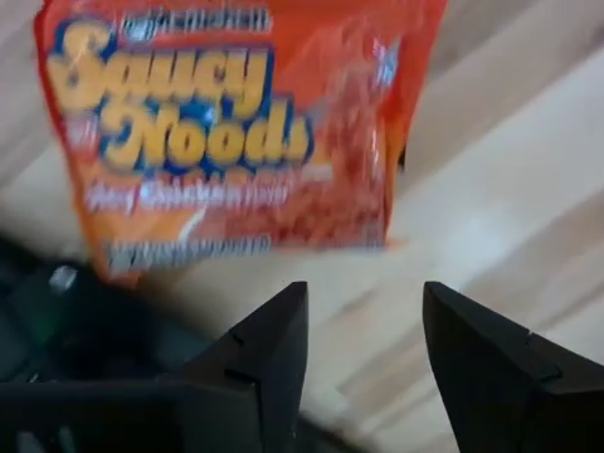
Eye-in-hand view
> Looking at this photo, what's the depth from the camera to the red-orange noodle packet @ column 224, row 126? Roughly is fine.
146 millimetres
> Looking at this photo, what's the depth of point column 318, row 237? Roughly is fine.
171 millimetres
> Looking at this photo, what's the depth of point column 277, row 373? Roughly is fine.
70 millimetres
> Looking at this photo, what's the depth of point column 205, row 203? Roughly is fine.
154 millimetres
